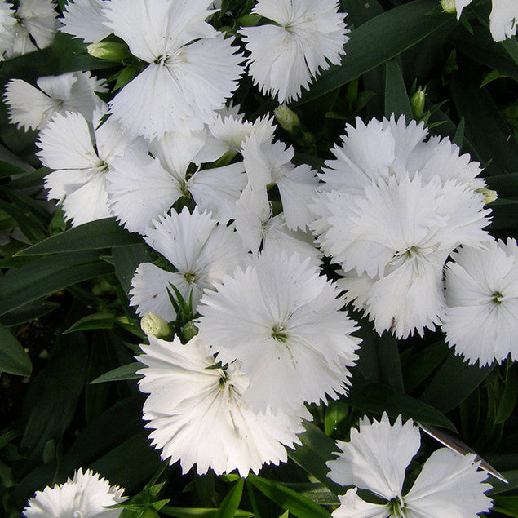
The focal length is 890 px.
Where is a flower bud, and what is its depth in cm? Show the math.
Position in the image: (109, 50)
Edge pixels: (87, 49), (130, 52)
Span in the image = √((130 − 87)² + (52 − 49)²) = 43 px
Real span ≈ 1.0 cm
Depth = focal length × real span / span in the image = 890 × 1.0 / 43 = 20.7 cm
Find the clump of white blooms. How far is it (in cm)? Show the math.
Position in the image: (398, 219)
Edge pixels: (396, 336), (400, 117)
Span in the image = √((400 − 396)² + (336 − 117)²) = 219 px
Real span ≈ 5.0 cm
Depth = focal length × real span / span in the image = 890 × 5.0 / 219 = 20.3 cm
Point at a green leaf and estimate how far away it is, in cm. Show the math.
Position in the image: (381, 43)
Edge pixels: (298, 102), (438, 6)
Span in the image = √((438 − 298)² + (102 − 6)²) = 170 px
Real span ≈ 4.4 cm
Depth = focal length × real span / span in the image = 890 × 4.4 / 170 = 23.0 cm
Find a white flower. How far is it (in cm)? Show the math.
Position in the image: (208, 412)
Edge pixels: (136, 358), (278, 462)
Span in the image = √((278 − 136)² + (462 − 358)²) = 176 px
Real span ≈ 3.9 cm
Depth = focal length × real span / span in the image = 890 × 3.9 / 176 = 19.7 cm
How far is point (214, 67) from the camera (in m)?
0.207
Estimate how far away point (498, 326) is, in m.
0.210
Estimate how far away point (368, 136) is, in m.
0.205
